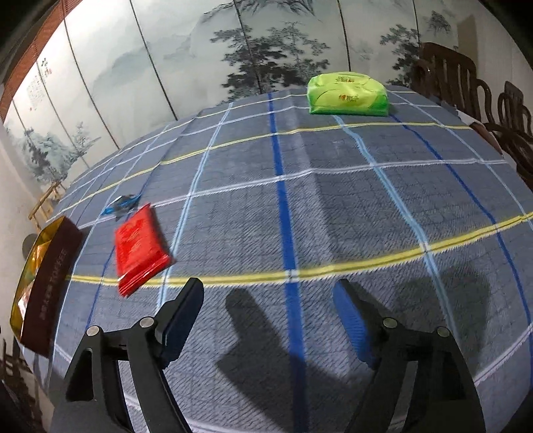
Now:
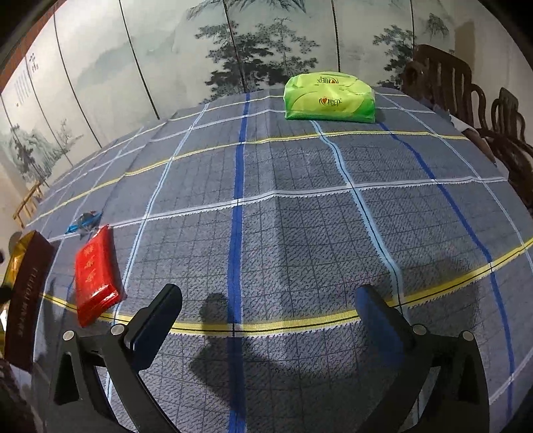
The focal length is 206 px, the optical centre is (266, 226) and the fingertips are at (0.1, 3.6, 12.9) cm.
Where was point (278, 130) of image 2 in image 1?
[306, 122]
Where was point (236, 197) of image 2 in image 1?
[278, 174]
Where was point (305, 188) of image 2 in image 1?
[337, 166]
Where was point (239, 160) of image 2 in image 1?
[275, 147]
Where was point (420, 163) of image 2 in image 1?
[429, 147]
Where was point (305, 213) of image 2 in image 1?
[340, 184]
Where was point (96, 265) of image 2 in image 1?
[141, 237]
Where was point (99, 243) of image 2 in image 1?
[142, 219]
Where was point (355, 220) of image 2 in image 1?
[381, 189]
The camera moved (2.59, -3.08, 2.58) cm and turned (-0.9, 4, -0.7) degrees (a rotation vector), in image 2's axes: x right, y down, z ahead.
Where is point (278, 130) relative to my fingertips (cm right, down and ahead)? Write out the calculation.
Same point in image 1: (306, 122)
Lens distortion: too large to triangulate
Estimated depth ~ 26.2 cm
Right of the camera ~ 1.6 cm
Down from the camera ~ -13.3 cm
Offset = (right, down, depth) - fingertips = (1.6, -13.3, 26.2) - (0.1, 3.6, 12.9) = (1.5, -16.9, 13.3) cm
Would the fingertips close on that exact spot? no
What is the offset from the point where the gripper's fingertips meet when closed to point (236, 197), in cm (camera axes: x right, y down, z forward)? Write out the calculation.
Same point in image 1: (278, 174)
Lens distortion: small
Corrected for the turn = (278, 174) rotated by (0.9, -4, 0.7) degrees = (264, 171)
Shift in x = 264 - 236 = 28 px
Pixels from centre = 264 - 266 = -2 px
Depth = (focal length * move right - pixels from centre * move ahead) / shift = (206 * 2.59 - (-2) * 2.58) / 28 = (533.54 - (-5.16)) / 28 = 538.7 / 28 = 19.2 cm
Right of the camera = (x - centre x) * depth / focal length = (236 - 266) * 19.2 / 206 = -2.8 cm
Down from the camera = (y - centre y) * depth / focal length = (197 - 226) * 19.2 / 206 = -2.7 cm
Offset = (right, down, depth) - fingertips = (-2.8, -2.7, 19.2) - (0.1, 3.6, 12.9) = (-2.9, -6.3, 6.3) cm
Would the fingertips close on that exact spot? no
